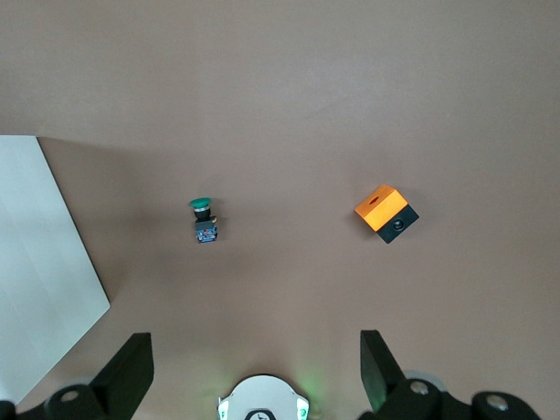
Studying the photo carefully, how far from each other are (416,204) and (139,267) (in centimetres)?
54.8

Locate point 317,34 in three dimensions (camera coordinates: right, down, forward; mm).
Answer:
(65, -304, 607)

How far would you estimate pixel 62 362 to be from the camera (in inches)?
28.69

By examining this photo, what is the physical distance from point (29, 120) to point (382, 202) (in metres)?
0.644

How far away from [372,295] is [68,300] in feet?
1.802

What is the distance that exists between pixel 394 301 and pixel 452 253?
5.85 inches

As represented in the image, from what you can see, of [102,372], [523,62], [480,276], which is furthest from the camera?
[480,276]

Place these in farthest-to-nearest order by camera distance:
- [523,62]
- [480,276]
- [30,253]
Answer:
[480,276]
[523,62]
[30,253]

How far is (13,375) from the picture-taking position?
0.442 m

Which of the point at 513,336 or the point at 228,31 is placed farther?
the point at 513,336

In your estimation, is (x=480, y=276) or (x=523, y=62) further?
(x=480, y=276)

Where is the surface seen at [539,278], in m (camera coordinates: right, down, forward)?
(0.518, 0.136, 0.700)

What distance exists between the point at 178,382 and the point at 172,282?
0.738 feet

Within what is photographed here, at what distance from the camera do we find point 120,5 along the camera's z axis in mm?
596

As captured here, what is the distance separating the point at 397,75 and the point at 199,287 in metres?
0.543

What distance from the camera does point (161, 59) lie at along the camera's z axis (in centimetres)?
61.4

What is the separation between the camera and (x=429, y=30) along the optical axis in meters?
0.606

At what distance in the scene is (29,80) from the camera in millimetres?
620

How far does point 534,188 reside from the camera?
66.3 centimetres

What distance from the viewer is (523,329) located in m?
0.722

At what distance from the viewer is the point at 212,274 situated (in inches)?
27.35

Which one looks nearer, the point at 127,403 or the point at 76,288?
the point at 127,403

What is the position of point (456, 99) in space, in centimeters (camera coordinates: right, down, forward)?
(31.7, -19.9, 62.9)
